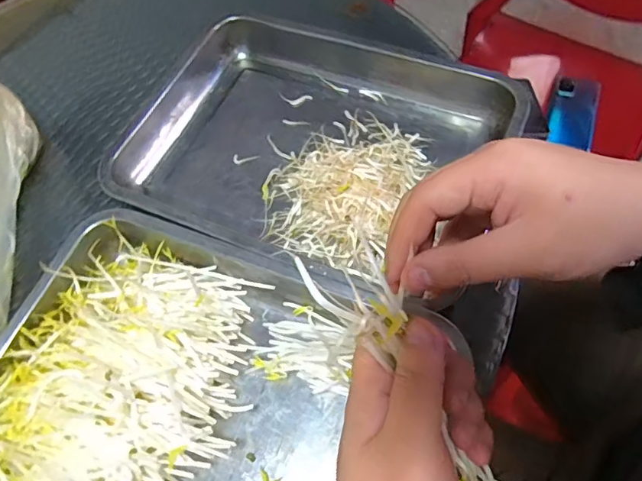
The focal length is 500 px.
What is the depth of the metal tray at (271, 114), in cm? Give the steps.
Opposite edges: (103, 183), (537, 116)
True span: about 42.9 cm
Span in pixels = sqrt((537 - 103)^2 + (183 - 116)^2) = 439 px
Distance = focal length * true span / span in pixels = 500 * 42.9 / 439 = 48.9 cm
